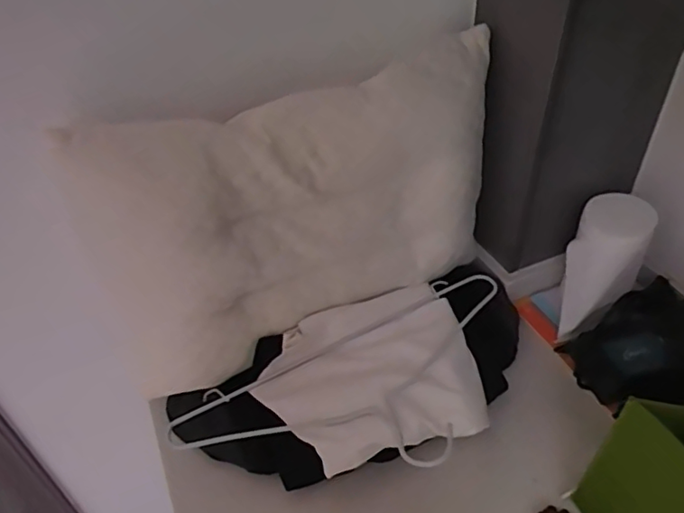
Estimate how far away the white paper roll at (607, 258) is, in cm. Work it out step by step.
Endpoints: (626, 193), (565, 341)
Actual size ≈ 21.0 cm
Size in pixels = √((626 − 565)² + (341 − 193)²) = 160 px
Focal length ≈ 570 px
Depth = focal length × actual size ÷ size in pixels = 570 × 21.0 ÷ 160 = 74.8 cm
